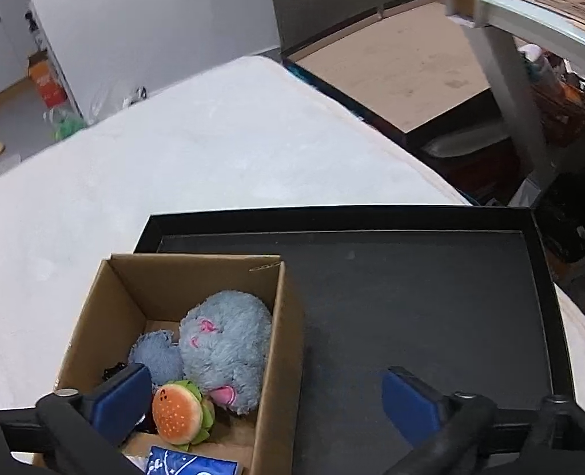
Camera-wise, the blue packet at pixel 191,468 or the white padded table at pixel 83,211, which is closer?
the blue packet
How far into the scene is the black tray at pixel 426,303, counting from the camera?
37.8 cm
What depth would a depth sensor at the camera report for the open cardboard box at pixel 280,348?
27.6 cm
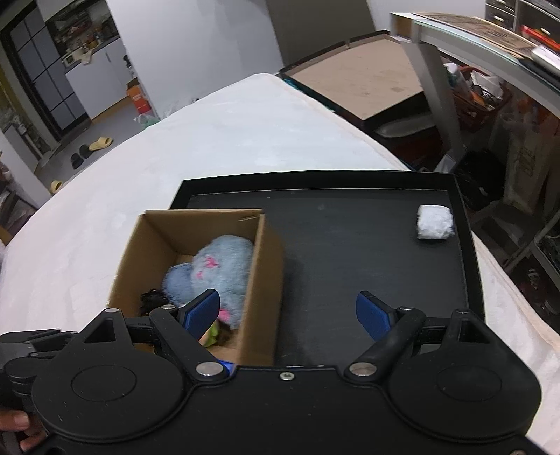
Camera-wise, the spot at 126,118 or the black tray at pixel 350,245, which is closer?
the black tray at pixel 350,245
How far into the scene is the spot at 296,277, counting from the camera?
30.8 cm
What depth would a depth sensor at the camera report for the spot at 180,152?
51.9 cm
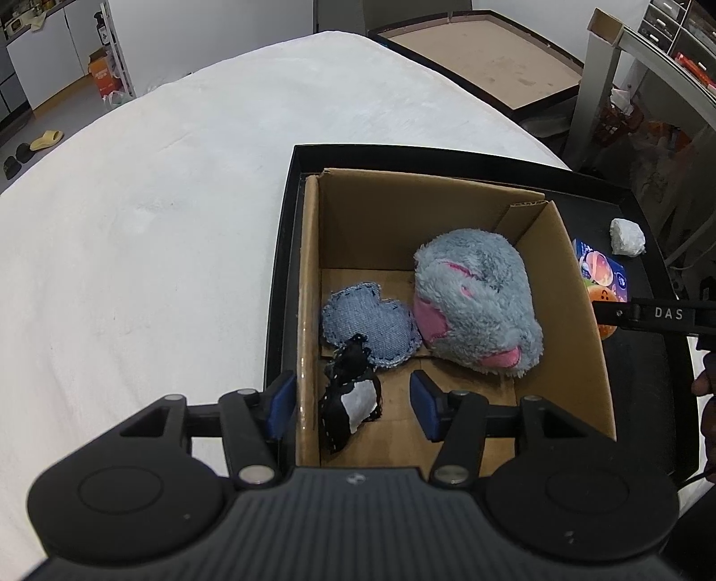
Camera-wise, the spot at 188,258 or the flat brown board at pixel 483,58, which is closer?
the spot at 188,258
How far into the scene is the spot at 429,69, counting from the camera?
44.0 cm
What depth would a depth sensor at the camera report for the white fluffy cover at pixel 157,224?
28.6 cm
